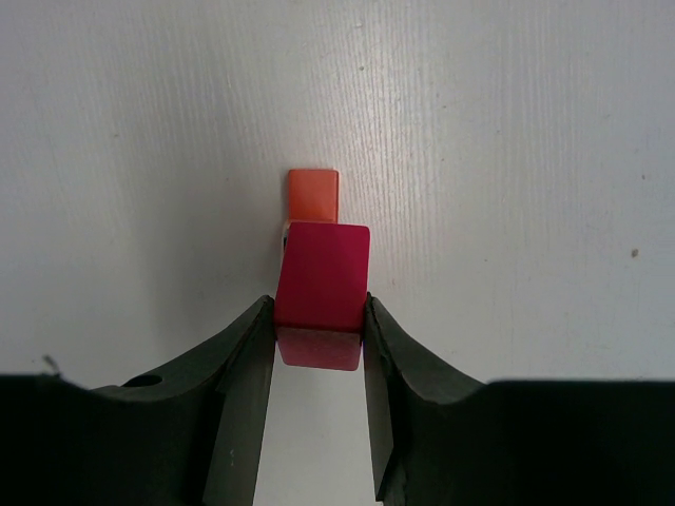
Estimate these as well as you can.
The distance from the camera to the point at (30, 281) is 273 millimeters.
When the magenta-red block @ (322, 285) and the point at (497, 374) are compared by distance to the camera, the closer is the magenta-red block @ (322, 285).
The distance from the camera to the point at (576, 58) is 266 millimeters.
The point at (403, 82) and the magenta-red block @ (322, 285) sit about 179 millimeters from each other.
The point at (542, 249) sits 296 millimeters from the camera.
